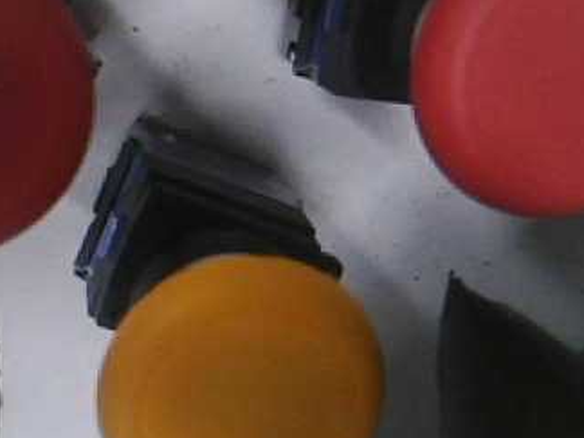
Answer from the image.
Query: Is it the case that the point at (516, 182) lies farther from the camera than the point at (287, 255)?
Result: Nope
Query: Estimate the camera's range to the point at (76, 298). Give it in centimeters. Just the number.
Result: 18.7
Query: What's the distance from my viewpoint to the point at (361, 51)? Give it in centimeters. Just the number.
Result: 14.4
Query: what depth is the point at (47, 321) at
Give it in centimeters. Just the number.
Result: 18.8
